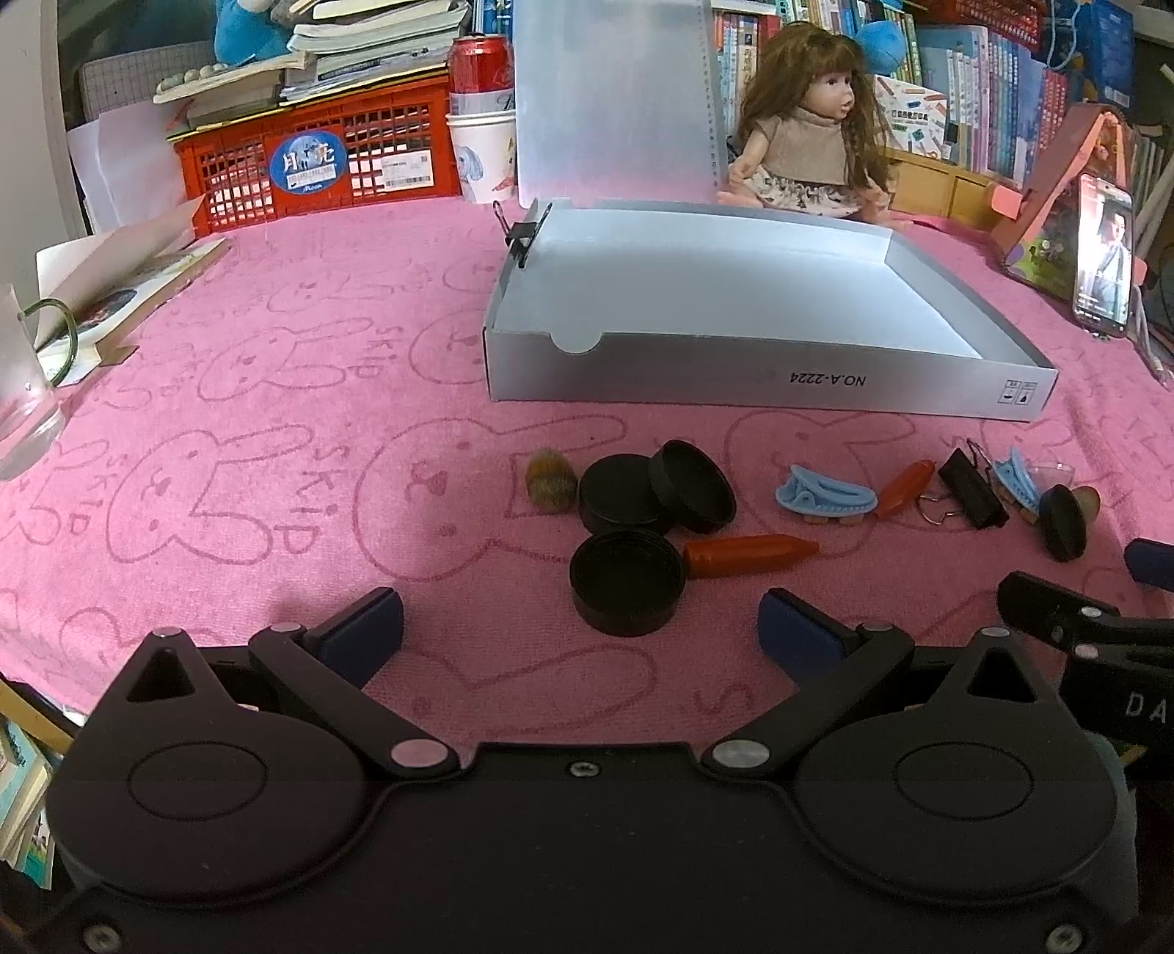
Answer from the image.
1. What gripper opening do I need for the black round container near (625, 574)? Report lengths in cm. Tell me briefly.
The black round container near (625, 574) measures 3.2 cm across.
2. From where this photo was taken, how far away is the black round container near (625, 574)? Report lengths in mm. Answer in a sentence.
The depth of the black round container near (625, 574) is 158 mm.
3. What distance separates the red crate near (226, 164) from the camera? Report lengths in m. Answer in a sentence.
The z-distance from the camera to the red crate near (226, 164) is 0.498 m.
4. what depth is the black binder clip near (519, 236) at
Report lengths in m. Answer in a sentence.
Seen from the camera, the black binder clip near (519, 236) lies at a depth of 0.304 m.
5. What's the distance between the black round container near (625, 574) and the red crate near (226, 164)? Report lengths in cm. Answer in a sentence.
Measured in 3D, the distance from the black round container near (625, 574) to the red crate near (226, 164) is 69.8 cm.
